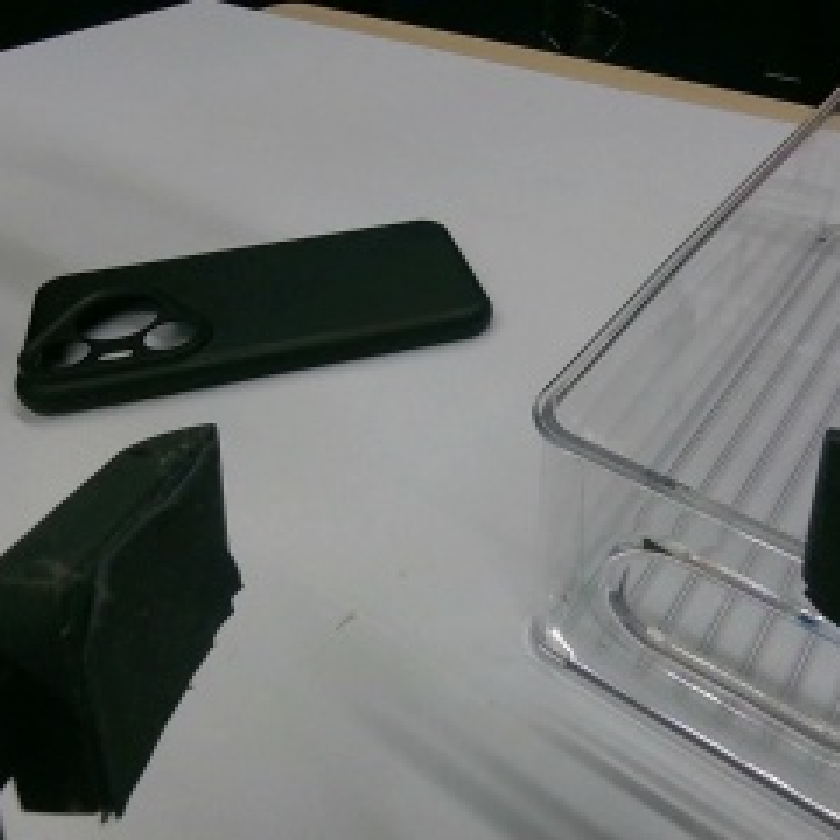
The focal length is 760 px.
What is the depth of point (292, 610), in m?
0.194
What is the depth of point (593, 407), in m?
0.161
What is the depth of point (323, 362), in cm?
26.6
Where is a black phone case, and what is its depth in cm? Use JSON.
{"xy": [225, 316], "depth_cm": 27.4}
